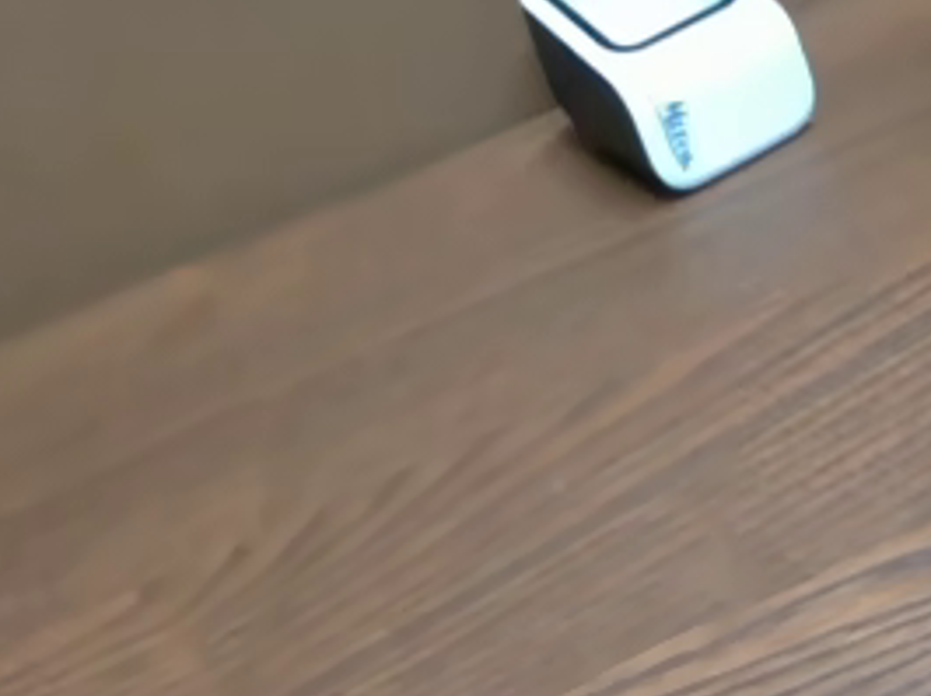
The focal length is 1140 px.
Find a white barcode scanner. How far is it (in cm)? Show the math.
Pixel: (673, 61)
Edge pixels: (560, 106), (772, 0)
Apparent size = √((772 − 560)² + (106 − 0)²) = 237 px
Actual size ≈ 11.2 cm
Distance from the camera = focal length × actual size / apparent size = 1140 × 11.2 / 237 = 53.9 cm
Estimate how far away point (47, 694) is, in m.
0.36
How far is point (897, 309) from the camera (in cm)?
39.4
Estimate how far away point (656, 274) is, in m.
0.46
